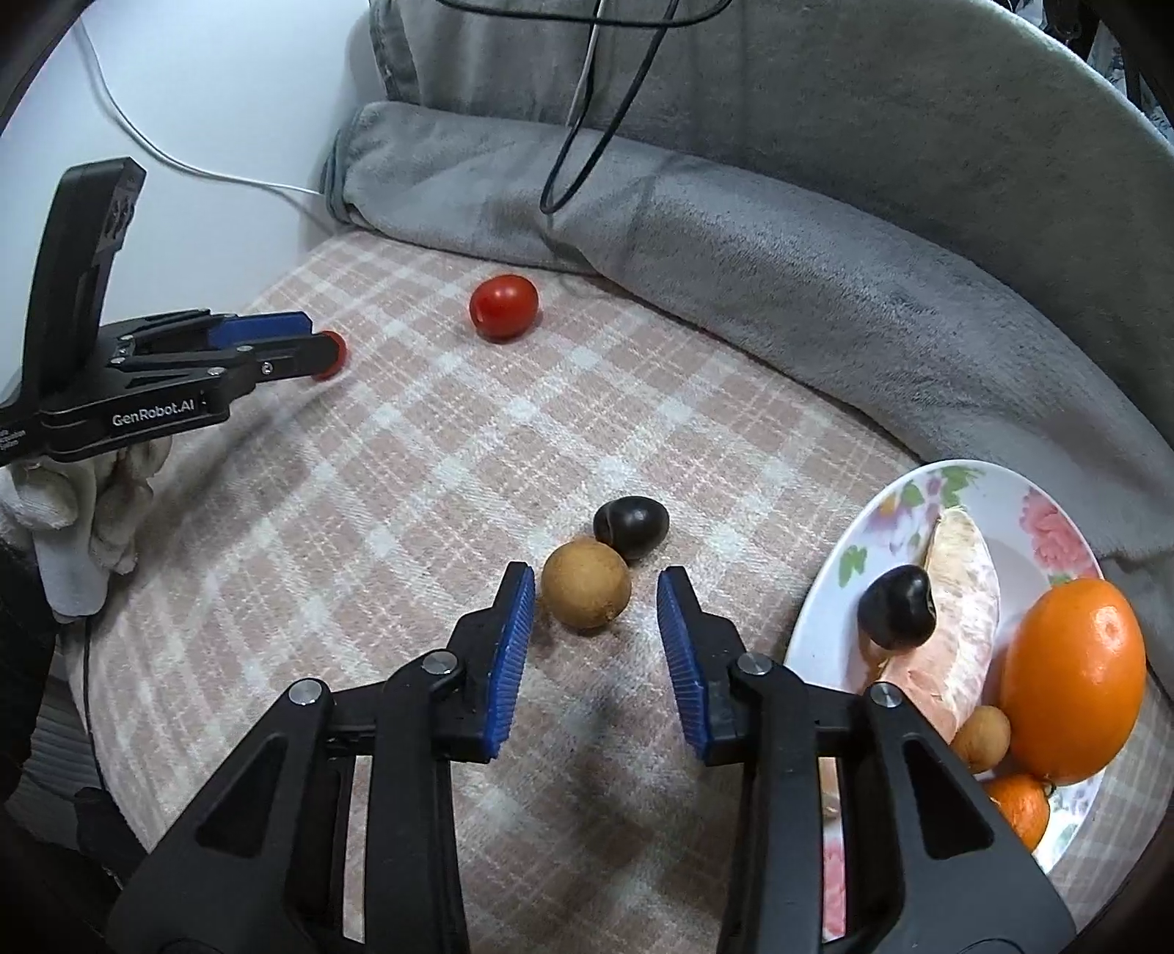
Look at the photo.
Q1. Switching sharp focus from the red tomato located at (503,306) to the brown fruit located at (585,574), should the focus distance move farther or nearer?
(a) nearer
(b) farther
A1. (a)

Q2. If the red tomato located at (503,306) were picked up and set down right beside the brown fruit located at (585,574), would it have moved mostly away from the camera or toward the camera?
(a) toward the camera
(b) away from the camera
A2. (a)

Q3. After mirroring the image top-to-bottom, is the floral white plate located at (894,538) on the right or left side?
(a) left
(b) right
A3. (b)

